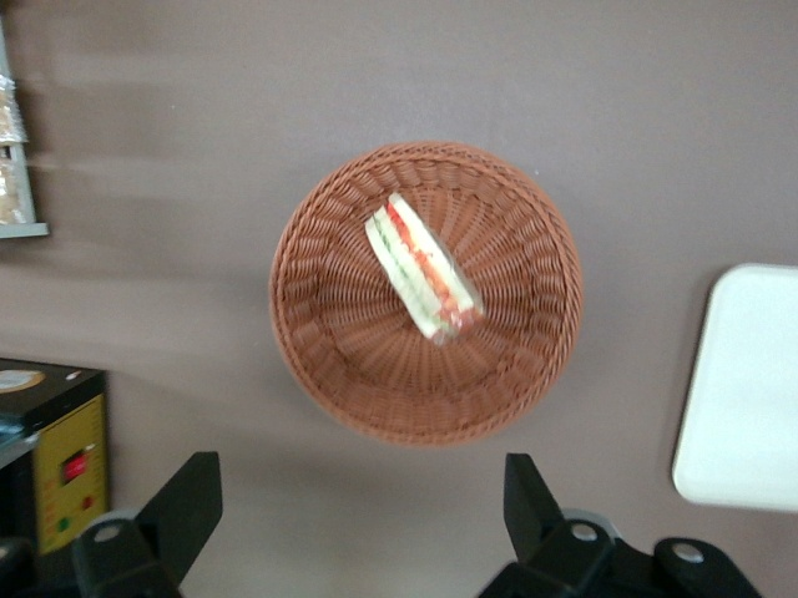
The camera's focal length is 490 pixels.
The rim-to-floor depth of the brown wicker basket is 0.045 meters.
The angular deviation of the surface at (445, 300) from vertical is 57 degrees.
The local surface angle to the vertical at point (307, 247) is 29 degrees.
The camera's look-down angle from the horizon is 78 degrees.
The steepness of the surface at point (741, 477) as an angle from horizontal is 0 degrees.
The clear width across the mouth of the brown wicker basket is 0.275 meters.
